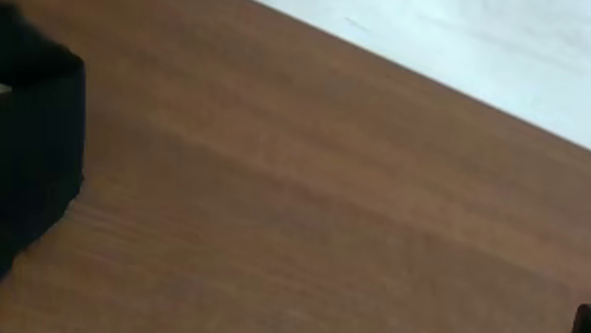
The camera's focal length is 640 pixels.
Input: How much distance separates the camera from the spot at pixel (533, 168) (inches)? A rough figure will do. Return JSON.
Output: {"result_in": 24}
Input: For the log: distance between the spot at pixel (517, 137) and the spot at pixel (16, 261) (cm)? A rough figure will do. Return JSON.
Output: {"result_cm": 46}
